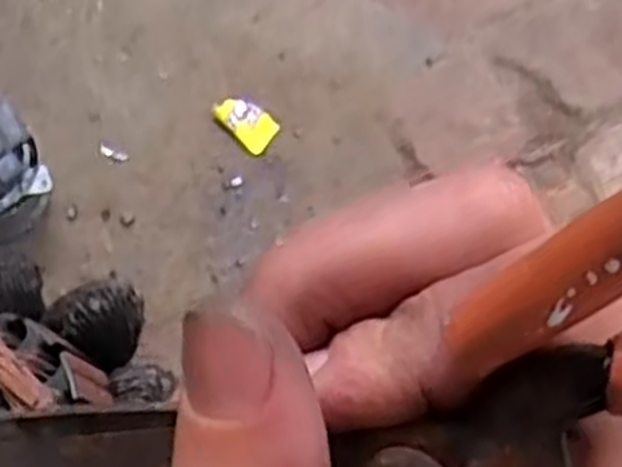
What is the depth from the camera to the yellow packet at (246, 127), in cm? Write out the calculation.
Edge pixels: (216, 104), (264, 153)
Real size across the line of sight ~ 5.8 cm
Apparent size = sqrt((264 - 216)**2 + (153 - 104)**2) = 69 px
Focal length ~ 1010 px
Distance = focal length * real size / apparent size = 1010 * 5.8 / 69 = 84.9 cm
